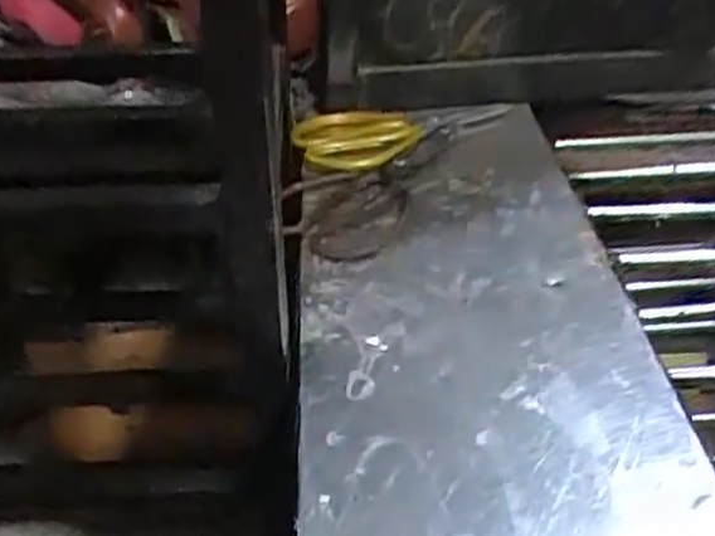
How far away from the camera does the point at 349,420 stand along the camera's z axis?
468 mm

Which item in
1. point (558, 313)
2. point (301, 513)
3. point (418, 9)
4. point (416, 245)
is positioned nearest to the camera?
point (301, 513)

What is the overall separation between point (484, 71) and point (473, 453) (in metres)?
0.398

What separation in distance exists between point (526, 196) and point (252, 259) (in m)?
0.267

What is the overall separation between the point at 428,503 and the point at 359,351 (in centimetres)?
12.1

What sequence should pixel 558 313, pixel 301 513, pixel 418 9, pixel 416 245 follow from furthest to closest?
pixel 418 9 → pixel 416 245 → pixel 558 313 → pixel 301 513

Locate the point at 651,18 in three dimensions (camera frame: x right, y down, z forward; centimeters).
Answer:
(26.3, -22.4, 76.3)

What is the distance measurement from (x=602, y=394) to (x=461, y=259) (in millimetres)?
148

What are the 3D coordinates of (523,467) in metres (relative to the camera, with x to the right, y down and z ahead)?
(0.085, 0.102, 0.434)

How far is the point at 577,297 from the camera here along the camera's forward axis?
1.796 ft

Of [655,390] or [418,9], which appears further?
[418,9]

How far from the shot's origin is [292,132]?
70.6 cm

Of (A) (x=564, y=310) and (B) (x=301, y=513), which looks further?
(A) (x=564, y=310)

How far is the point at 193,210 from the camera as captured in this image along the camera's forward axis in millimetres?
459

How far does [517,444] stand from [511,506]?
4.0 centimetres

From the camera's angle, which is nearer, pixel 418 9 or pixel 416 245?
pixel 416 245

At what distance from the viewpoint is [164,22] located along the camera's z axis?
728 mm

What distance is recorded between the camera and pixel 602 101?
2.687 ft

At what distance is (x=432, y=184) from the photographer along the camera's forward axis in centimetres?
66.2

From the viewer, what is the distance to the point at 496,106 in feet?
2.442

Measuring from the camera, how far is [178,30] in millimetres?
672

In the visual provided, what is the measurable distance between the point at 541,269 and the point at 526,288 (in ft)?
0.086

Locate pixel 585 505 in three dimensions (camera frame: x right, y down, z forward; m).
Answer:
(0.112, 0.117, 0.418)
